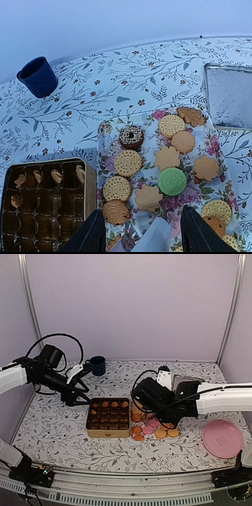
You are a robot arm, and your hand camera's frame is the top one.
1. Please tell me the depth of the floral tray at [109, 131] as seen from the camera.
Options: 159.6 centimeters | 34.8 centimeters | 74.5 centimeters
34.8 centimeters
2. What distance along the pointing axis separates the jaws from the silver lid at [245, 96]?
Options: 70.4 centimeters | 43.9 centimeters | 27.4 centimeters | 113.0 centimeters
27.4 centimeters
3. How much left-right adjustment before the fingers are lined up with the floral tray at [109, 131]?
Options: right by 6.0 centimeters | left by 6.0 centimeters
left by 6.0 centimeters
